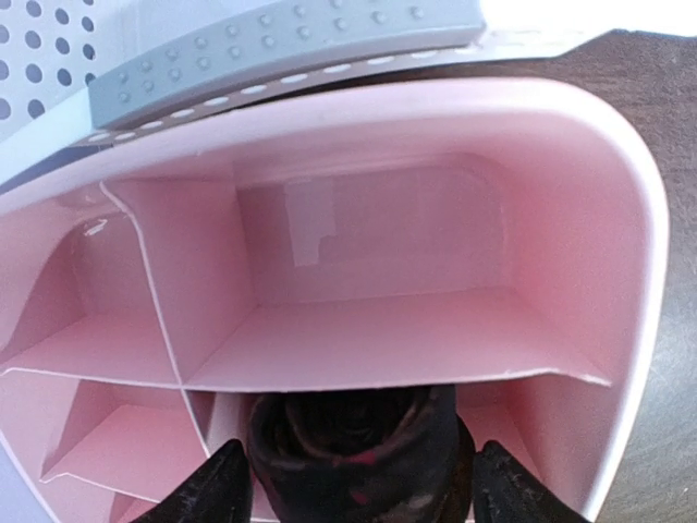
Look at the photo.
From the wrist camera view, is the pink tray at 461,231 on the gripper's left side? No.
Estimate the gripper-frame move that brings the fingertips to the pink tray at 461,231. 0.038 m to the right, 0.044 m up, 0.070 m forward.
